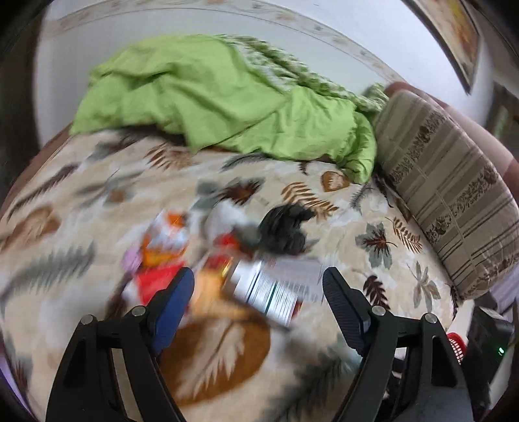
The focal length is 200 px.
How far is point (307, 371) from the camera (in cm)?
18.7
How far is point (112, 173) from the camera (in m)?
0.342
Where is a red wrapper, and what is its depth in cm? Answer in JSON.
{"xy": [156, 279], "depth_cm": 21.2}
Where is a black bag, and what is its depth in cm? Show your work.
Location: (285, 230)
Edge pixels: (287, 203), (288, 255)
Span in pixels = √((288 − 287)² + (255 − 203)²) = 52 px
Actual span ≈ 6.3 cm
Depth = focal length × actual span ÷ span in pixels = 200 × 6.3 ÷ 52 = 24.2 cm
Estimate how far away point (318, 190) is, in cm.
51.7
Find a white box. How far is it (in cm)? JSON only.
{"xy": [269, 289], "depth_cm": 19.5}
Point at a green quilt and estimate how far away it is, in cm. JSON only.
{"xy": [227, 97], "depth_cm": 45.2}
